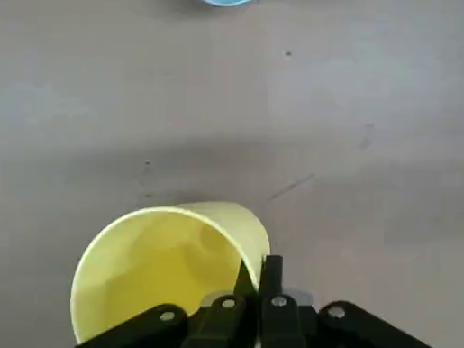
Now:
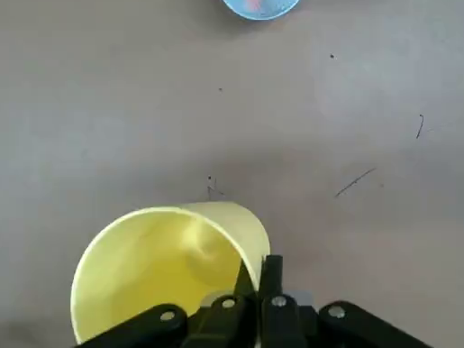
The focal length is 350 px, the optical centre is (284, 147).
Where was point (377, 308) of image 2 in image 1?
hidden
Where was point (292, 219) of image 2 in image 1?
hidden
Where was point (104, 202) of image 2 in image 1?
[30, 181]
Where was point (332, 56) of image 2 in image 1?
[287, 54]
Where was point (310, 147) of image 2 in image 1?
[259, 143]
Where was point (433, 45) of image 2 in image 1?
[391, 54]
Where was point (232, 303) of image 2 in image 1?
on the gripper
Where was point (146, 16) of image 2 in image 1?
out of view
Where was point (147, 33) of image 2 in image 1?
[96, 4]
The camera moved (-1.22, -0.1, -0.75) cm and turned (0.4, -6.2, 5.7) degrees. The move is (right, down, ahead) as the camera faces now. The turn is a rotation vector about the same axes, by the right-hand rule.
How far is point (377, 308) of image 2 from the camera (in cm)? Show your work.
Match in image 1: hidden, so can't triangulate
Depth ≈ 32.0 cm
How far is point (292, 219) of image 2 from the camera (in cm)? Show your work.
Match in image 1: hidden, so can't triangulate
Depth ≈ 32.0 cm
